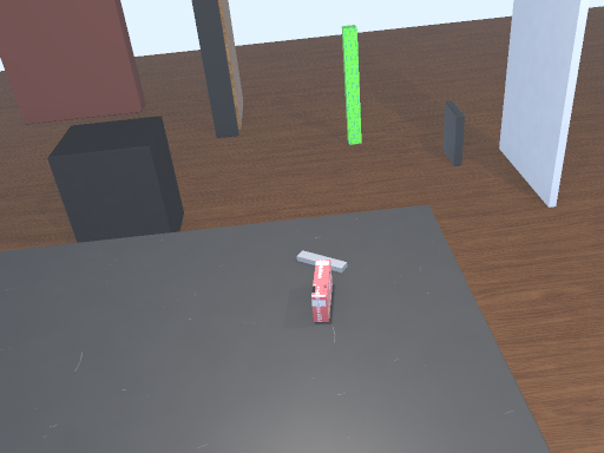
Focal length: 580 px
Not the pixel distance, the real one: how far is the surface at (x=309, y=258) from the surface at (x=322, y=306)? 15.9 centimetres
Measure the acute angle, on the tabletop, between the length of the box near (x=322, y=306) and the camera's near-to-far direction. 9°
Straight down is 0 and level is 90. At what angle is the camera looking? 58°
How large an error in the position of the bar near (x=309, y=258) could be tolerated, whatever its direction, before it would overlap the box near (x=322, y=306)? 3.5 centimetres
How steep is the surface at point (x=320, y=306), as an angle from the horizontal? 90°
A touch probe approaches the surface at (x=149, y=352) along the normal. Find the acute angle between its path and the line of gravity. 0°
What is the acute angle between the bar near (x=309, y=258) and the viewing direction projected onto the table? 56°
